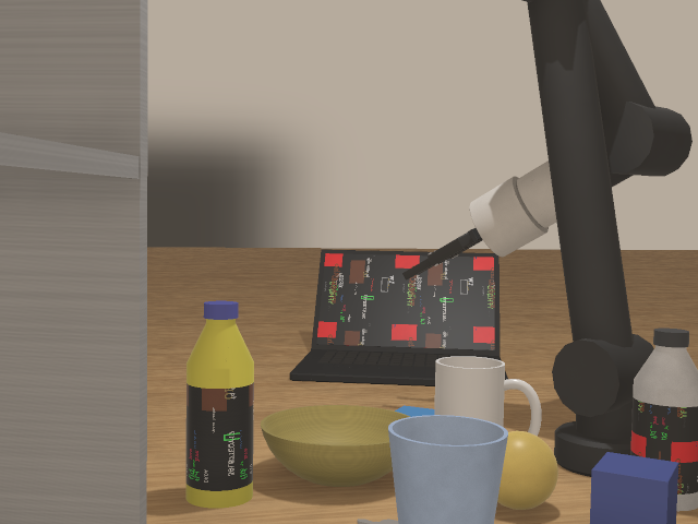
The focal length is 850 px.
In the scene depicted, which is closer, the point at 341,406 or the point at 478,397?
the point at 478,397

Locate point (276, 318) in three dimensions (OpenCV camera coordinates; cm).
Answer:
(-16.8, 13.0, 196.8)

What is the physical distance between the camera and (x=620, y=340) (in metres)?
0.840

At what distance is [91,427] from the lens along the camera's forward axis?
1.887ft

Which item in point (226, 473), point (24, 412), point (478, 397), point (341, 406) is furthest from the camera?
point (341, 406)

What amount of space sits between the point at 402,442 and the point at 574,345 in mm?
322

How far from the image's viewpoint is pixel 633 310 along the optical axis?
2243 mm

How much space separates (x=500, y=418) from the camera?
2.718 feet

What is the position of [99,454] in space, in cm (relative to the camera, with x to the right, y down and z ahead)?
(-16.9, 13.1, 57.6)

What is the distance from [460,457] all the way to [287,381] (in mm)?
711

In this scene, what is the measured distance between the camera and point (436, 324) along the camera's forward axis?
4.849ft

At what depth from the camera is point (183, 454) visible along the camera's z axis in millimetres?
883

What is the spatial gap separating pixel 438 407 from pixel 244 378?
0.210 metres

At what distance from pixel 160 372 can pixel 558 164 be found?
28.49 inches

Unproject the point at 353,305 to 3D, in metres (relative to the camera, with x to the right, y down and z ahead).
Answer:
(0.009, 0.077, 1.510)

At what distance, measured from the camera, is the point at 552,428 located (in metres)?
1.014

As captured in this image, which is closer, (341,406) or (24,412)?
(24,412)

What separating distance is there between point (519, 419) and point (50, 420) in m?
0.638

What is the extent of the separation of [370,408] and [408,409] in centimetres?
4.7

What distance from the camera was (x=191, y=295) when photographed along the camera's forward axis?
95.76 inches

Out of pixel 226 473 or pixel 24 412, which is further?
pixel 226 473

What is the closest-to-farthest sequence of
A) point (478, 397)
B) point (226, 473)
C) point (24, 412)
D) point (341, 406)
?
point (24, 412)
point (226, 473)
point (478, 397)
point (341, 406)

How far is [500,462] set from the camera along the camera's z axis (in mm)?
590
